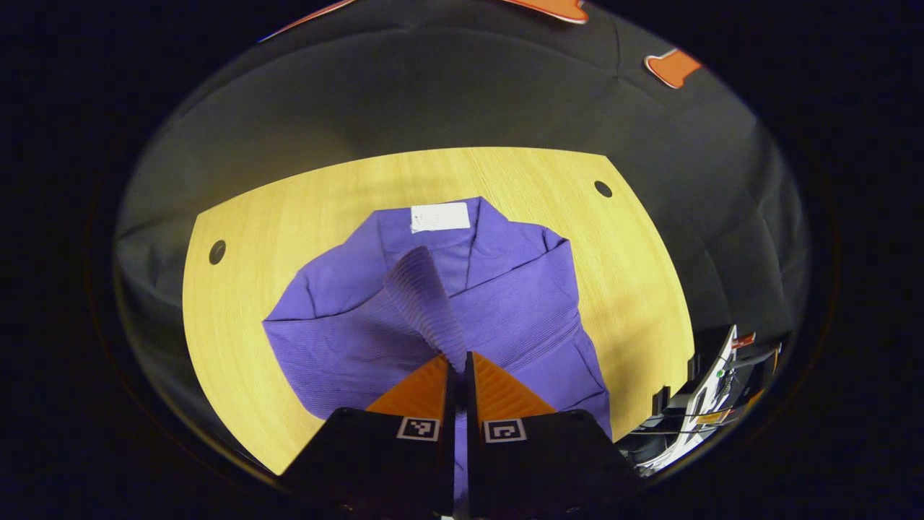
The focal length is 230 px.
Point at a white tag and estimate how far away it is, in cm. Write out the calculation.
Location: (434, 217)
Opposite edges: (410, 219), (468, 214)
Apparent span = √((468 - 410)² + (219 - 214)²) = 58 px
Physical span ≈ 7.9 cm
Depth = focal length · physical span / apparent span = 230 · 7.9 / 58 = 31.3 cm
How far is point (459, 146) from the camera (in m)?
0.407
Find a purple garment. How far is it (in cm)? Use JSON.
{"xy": [361, 323], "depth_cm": 24.7}
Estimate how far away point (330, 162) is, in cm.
36.7
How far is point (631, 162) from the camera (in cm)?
46.7
